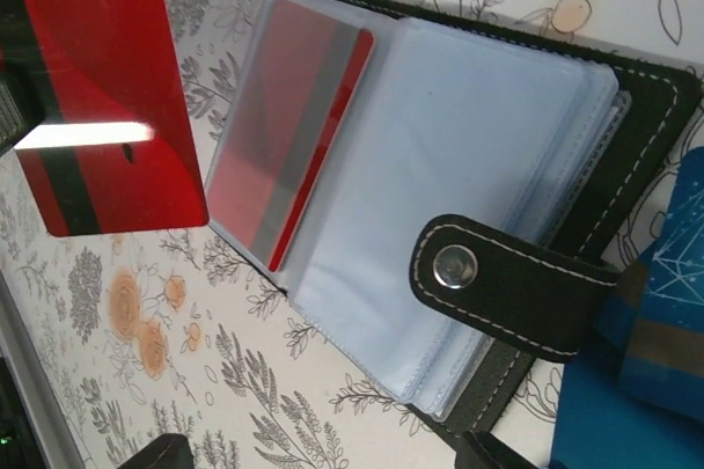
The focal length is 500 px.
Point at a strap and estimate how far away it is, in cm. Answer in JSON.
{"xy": [507, 286], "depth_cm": 10.5}
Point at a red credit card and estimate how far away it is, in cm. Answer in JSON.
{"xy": [309, 57], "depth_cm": 16.7}
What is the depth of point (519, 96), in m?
0.12
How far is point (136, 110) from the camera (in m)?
0.14
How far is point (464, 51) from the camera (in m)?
0.13
